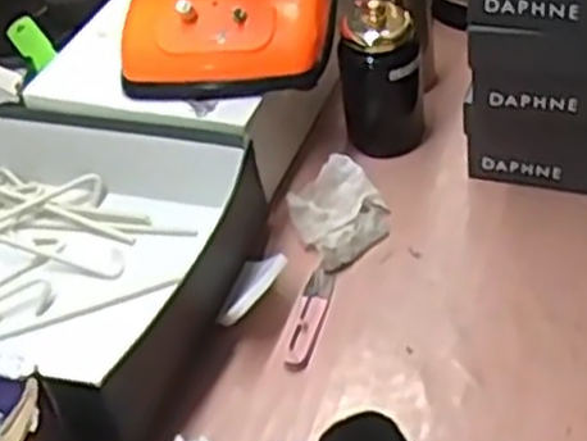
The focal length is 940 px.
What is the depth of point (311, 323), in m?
0.77
